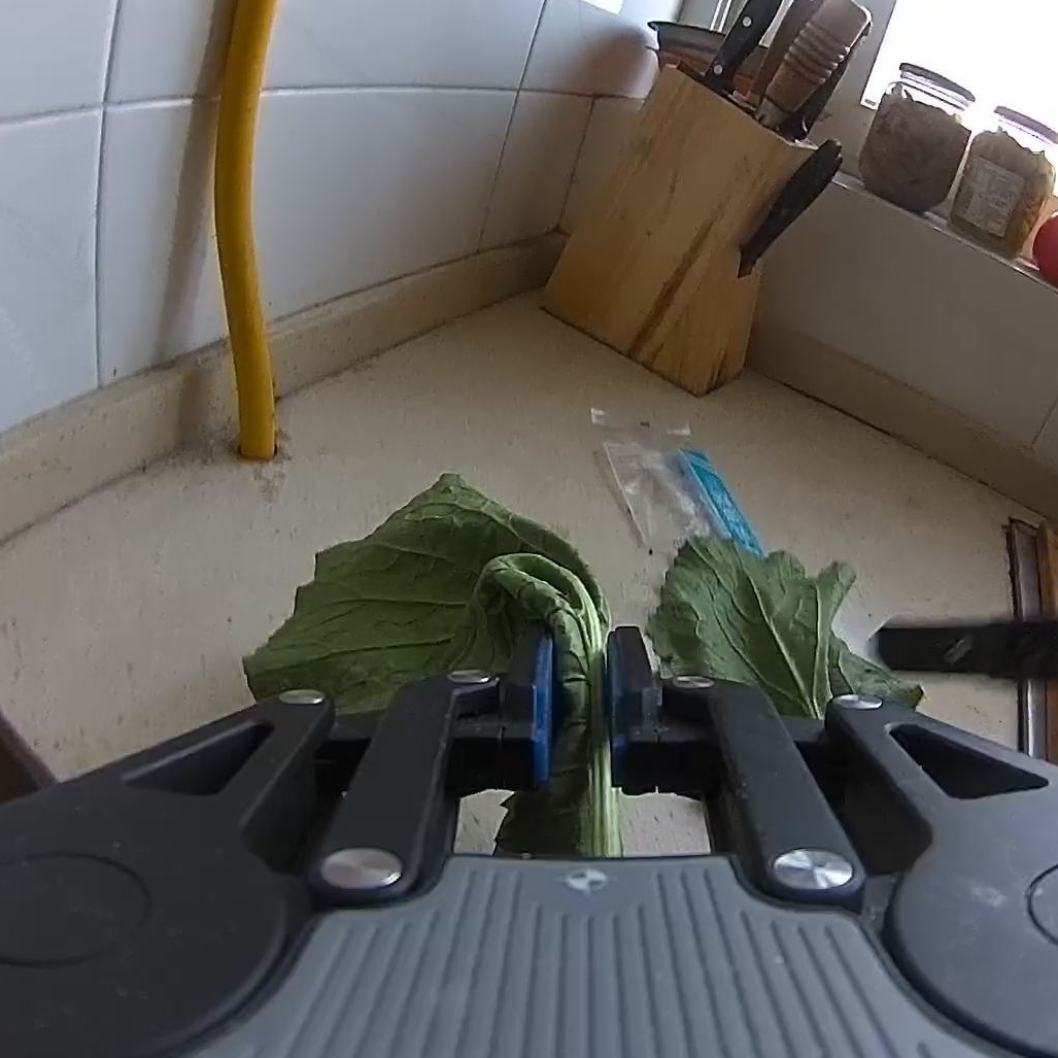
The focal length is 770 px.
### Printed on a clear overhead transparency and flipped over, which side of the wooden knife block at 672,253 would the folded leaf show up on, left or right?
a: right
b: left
a: right

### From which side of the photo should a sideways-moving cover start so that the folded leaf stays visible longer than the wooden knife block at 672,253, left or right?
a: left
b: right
b: right

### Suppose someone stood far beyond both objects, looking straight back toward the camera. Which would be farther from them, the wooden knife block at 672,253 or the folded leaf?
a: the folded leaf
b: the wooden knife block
a: the folded leaf

